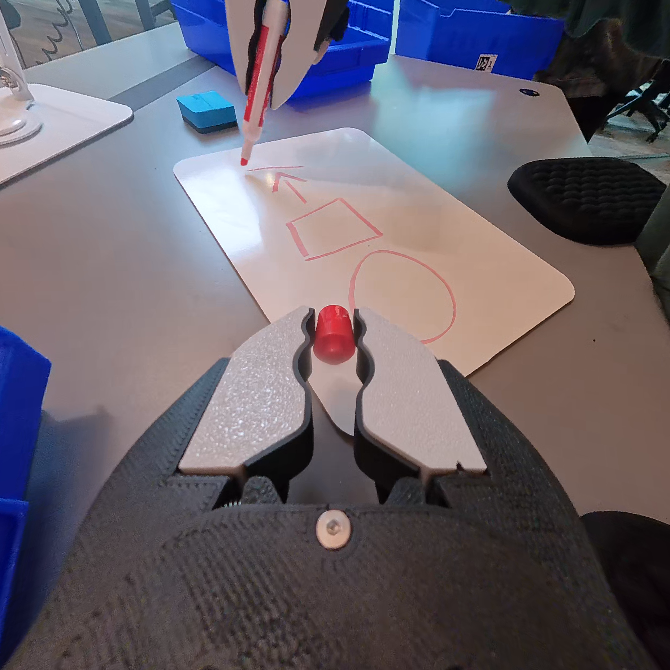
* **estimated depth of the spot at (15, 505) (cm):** 10.2
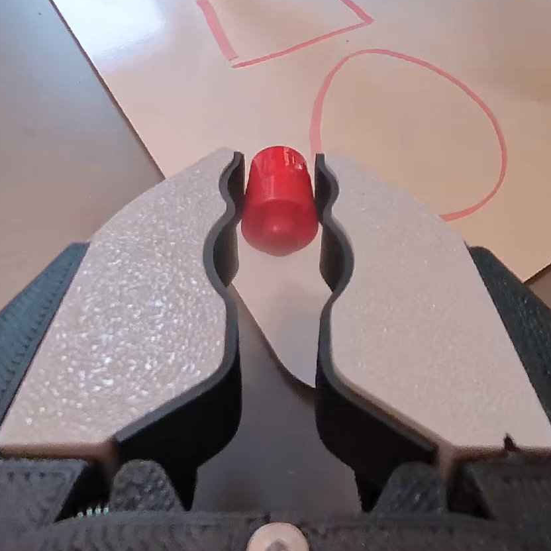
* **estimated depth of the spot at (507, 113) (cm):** 21.6
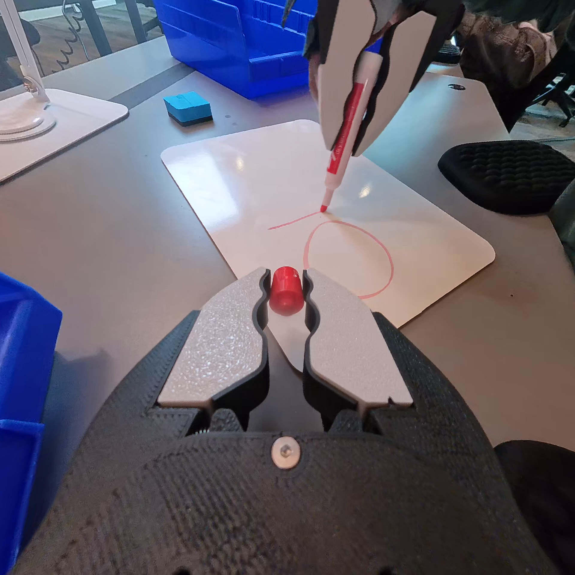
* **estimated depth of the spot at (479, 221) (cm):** 25.8
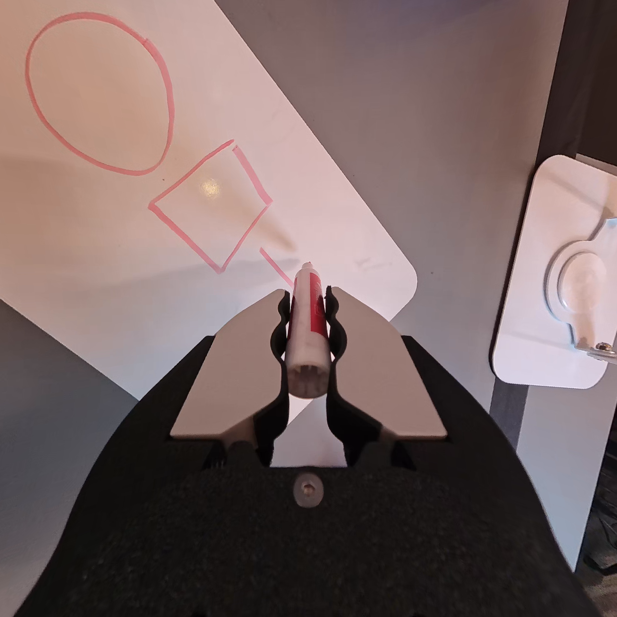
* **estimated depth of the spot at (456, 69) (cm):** 21.6
